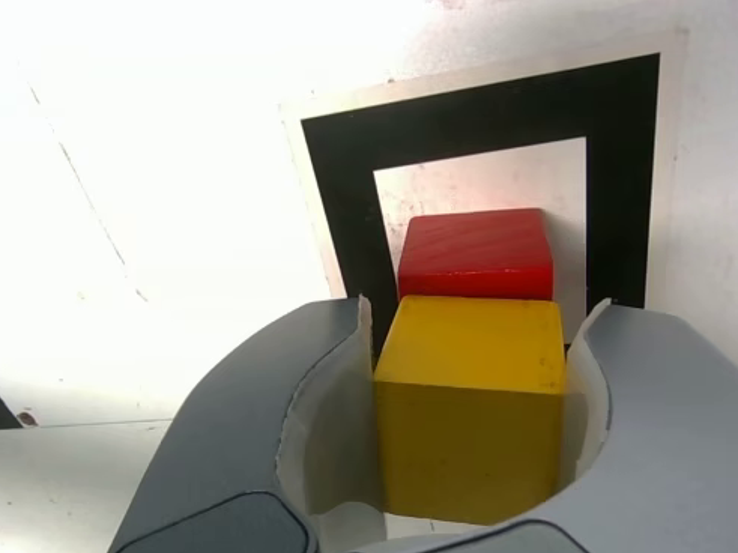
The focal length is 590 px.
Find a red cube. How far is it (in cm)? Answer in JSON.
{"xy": [492, 253], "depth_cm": 15.2}
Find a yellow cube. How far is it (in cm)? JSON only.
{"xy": [469, 376], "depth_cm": 11.8}
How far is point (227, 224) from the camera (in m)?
0.194
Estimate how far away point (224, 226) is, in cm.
19.5
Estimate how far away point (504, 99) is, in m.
0.160
